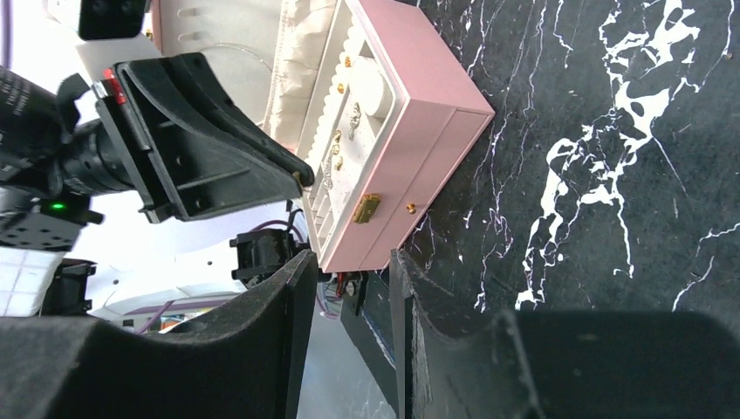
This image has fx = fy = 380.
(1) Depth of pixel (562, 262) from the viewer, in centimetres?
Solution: About 23.7 cm.
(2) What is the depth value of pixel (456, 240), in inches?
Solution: Its depth is about 13.0 in.
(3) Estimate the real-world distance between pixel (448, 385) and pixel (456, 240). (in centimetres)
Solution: About 28.4 cm apart.
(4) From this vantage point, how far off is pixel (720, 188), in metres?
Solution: 0.166 m or so.
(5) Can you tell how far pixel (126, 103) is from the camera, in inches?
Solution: Depth: 8.7 in.
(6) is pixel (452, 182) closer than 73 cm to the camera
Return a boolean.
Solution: True
